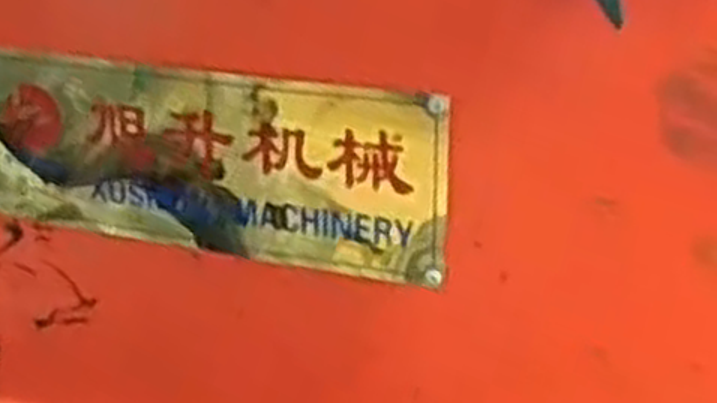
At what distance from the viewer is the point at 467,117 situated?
0.573 m

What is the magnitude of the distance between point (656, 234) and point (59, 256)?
1.109ft

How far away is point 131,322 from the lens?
69.2cm

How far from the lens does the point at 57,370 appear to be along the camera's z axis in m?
0.728

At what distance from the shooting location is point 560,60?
54.3cm

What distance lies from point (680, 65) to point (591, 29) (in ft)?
0.134

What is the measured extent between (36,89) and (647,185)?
324 millimetres

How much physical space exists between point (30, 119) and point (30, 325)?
0.141 m

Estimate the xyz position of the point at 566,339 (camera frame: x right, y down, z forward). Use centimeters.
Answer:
(10.3, 6.8, 60.5)

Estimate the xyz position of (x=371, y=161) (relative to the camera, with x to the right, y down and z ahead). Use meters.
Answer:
(0.006, -0.020, 0.590)

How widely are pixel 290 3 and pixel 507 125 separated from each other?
0.122 meters

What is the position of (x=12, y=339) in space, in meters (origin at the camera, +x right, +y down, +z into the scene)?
(-0.216, 0.086, 0.730)

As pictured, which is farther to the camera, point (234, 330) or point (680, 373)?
point (234, 330)

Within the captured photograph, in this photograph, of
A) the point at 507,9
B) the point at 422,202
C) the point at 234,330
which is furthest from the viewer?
the point at 234,330

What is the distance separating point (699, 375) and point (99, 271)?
0.330 meters

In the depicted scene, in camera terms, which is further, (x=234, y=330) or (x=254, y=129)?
(x=234, y=330)

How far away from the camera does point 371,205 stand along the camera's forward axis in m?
0.601

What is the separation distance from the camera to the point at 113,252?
0.676m

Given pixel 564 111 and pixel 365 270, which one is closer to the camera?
pixel 564 111

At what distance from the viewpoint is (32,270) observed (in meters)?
0.698

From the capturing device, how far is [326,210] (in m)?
0.610

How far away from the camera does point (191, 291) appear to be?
66.0cm

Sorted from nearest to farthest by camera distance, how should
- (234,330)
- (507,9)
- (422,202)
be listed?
(507,9), (422,202), (234,330)
